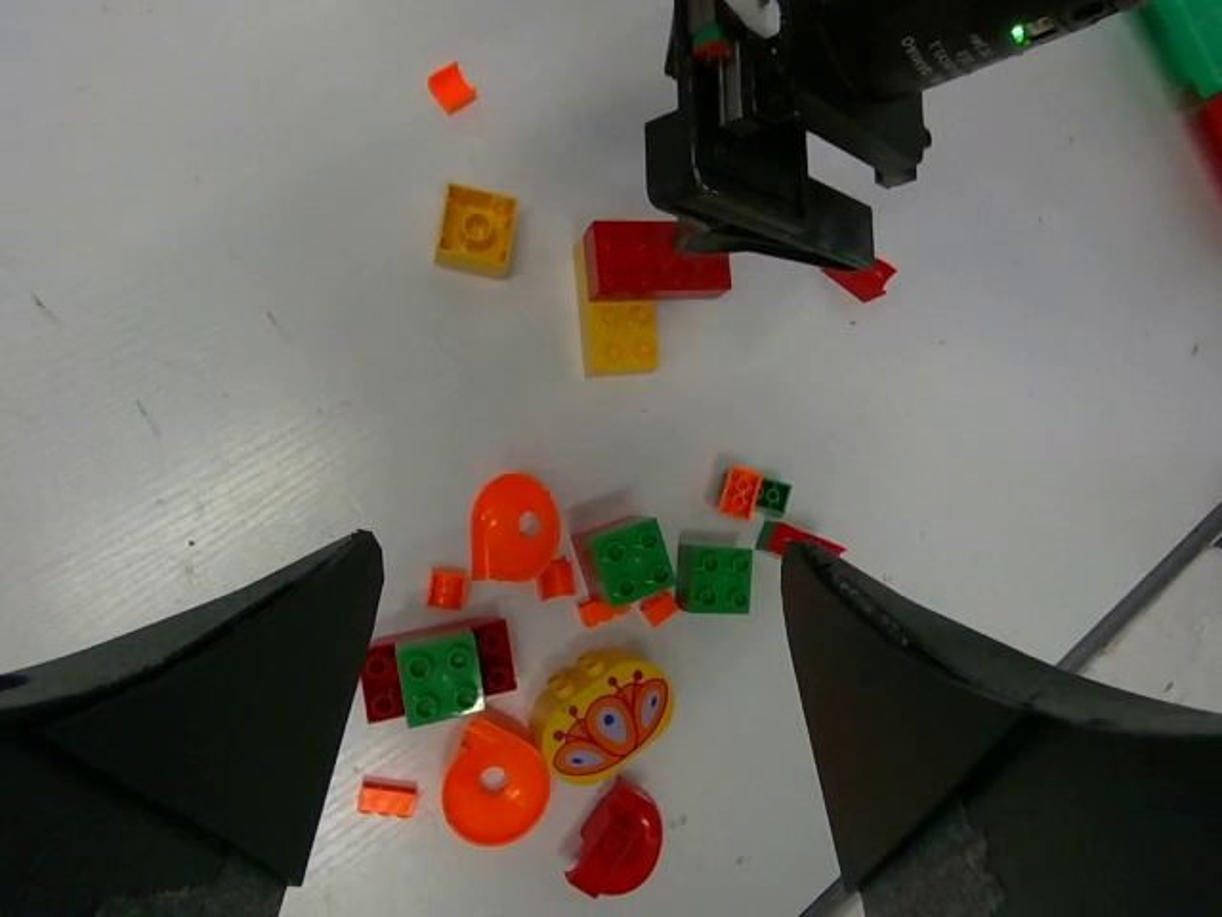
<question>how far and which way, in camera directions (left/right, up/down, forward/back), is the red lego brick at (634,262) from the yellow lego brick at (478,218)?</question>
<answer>0.070m right, 0.020m down, 0.001m back.</answer>
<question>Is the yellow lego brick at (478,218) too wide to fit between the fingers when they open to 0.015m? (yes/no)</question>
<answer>Yes.</answer>
